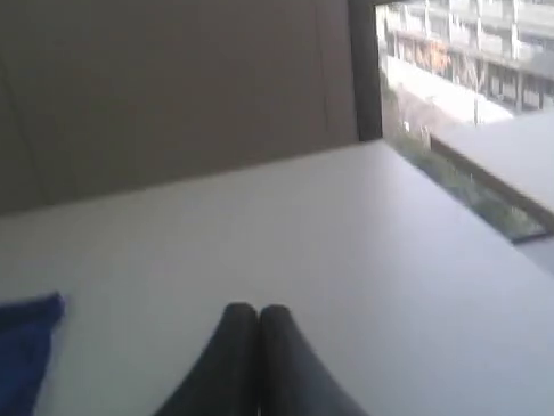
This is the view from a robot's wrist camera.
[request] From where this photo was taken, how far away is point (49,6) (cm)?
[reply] 91
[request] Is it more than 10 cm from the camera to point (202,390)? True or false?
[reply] false
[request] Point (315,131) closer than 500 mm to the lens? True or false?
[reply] false
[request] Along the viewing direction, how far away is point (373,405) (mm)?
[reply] 351
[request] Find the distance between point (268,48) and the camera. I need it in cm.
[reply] 108
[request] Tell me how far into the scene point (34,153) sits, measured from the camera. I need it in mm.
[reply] 995
